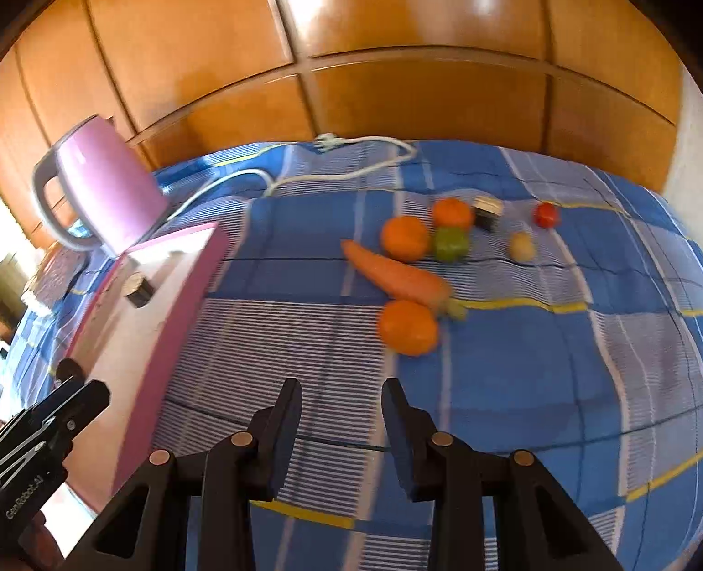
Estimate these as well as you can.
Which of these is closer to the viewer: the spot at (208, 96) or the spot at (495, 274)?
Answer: The spot at (495, 274)
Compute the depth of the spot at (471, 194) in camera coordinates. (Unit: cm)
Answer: 27.3 cm
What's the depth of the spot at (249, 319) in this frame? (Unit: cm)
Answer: 21.6 cm
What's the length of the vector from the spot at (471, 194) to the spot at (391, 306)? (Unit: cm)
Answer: 18.3 cm
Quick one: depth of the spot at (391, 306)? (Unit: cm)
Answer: 17.5 cm
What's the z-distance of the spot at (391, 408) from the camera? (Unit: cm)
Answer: 9.7 cm
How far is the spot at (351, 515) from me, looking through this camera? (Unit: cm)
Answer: 11.2 cm
